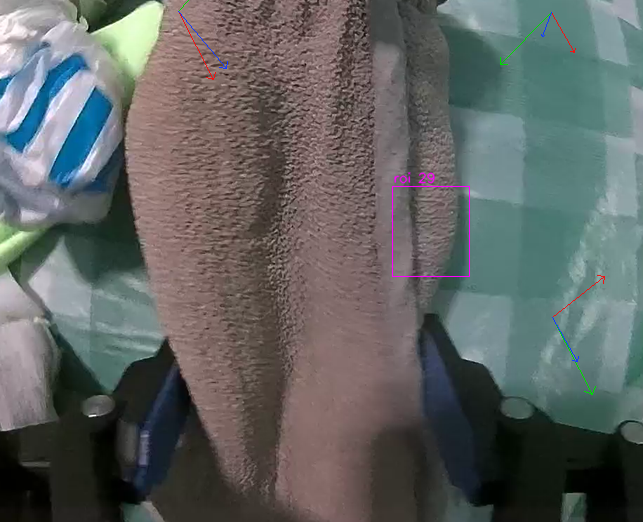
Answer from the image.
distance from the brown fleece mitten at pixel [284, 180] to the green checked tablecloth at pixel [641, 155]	5.4 inches.
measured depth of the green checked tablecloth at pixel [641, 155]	5.0 inches.
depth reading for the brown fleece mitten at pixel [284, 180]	3.5 inches.
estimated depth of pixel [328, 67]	3.3 inches.
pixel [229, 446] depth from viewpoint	3.7 inches.
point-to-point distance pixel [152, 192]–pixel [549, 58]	5.5 inches.
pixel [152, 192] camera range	3.4 inches.
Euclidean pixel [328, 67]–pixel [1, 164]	3.4 inches.
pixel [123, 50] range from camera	4.7 inches.
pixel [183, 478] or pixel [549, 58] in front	Pixel [183, 478].
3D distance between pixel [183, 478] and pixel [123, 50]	5.1 inches.
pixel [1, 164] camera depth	3.4 inches.
